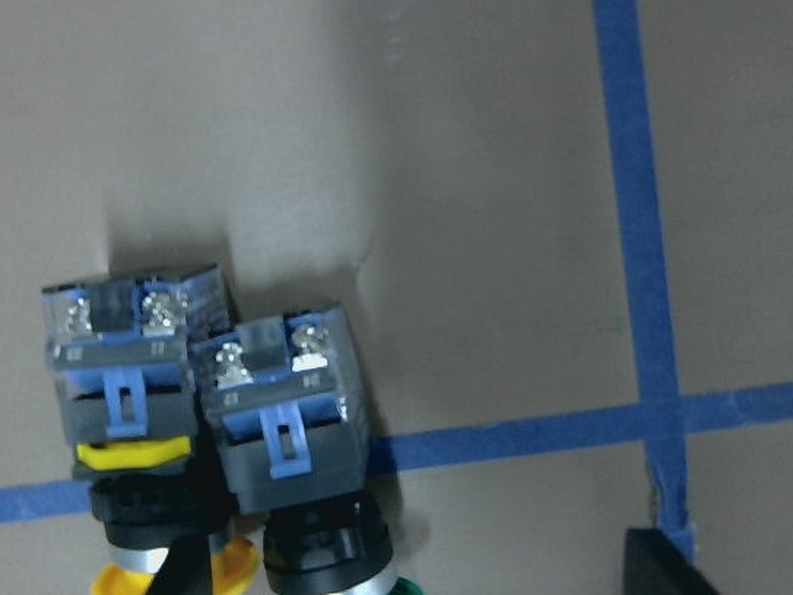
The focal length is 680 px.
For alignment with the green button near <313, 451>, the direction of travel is left.
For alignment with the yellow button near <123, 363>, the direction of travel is left.
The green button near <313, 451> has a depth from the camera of 144 millimetres.
